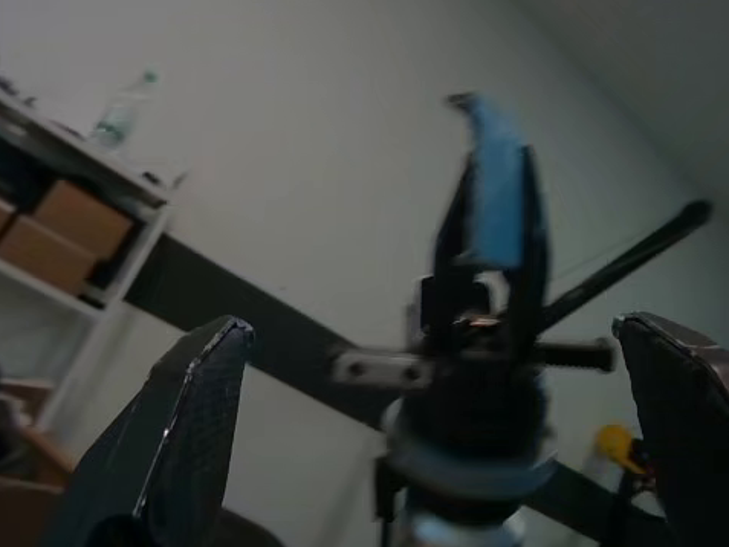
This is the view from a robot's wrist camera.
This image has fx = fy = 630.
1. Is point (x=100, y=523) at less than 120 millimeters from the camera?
yes
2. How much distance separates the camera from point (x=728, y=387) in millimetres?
77 millimeters
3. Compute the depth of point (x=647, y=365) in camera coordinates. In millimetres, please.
98 millimeters
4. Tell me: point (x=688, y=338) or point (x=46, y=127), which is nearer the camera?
point (x=688, y=338)
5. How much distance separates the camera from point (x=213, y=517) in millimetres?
86 millimeters
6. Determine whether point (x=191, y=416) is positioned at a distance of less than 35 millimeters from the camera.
no
